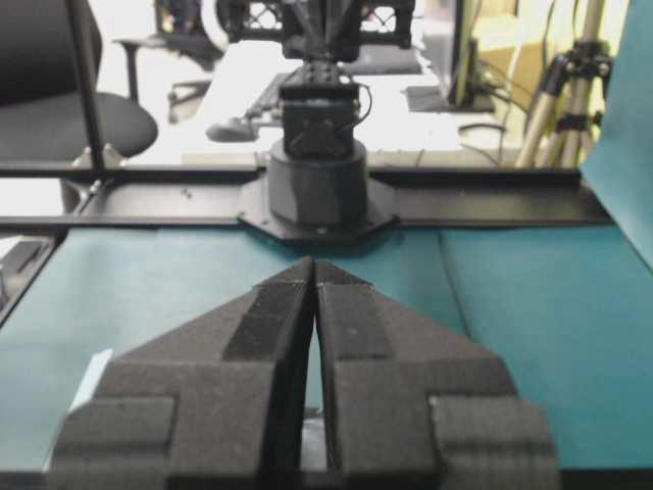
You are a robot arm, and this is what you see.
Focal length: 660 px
The distance from the camera to point (61, 141) is 179 centimetres.
The depth of point (480, 111) is 127 centimetres.
As for point (85, 326) and point (490, 42), the farther away is point (490, 42).
Between point (61, 141) and point (164, 89), the distance is 102 centimetres.
Of point (406, 154) and point (597, 324), the one sitting further away is point (406, 154).
